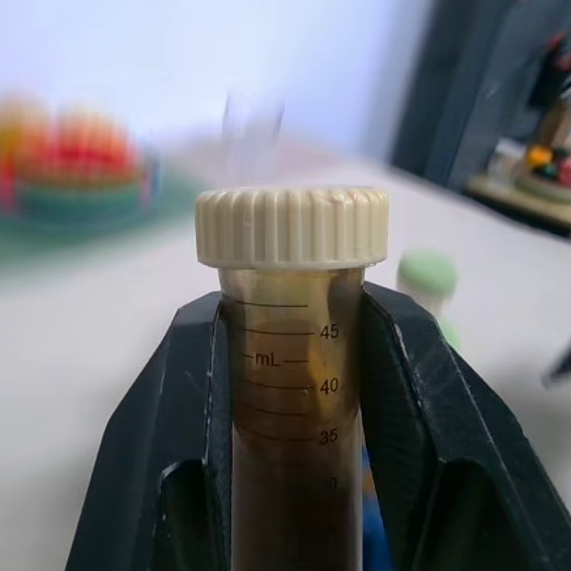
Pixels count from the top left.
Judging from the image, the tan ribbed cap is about three centimetres long.
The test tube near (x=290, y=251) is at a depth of eight centimetres.
